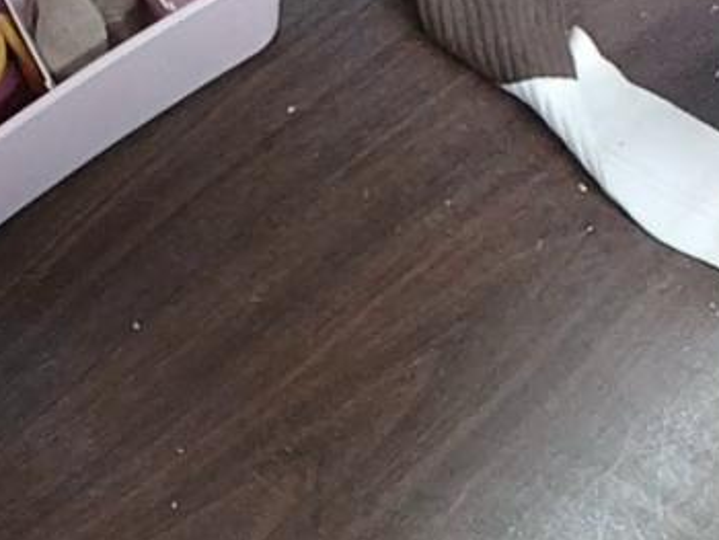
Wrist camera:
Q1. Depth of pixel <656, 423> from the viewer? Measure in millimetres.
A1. 319 millimeters

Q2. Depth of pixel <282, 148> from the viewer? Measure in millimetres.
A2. 335 millimeters

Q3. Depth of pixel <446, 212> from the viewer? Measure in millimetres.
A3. 334 millimeters

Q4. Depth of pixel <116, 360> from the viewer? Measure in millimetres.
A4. 313 millimeters

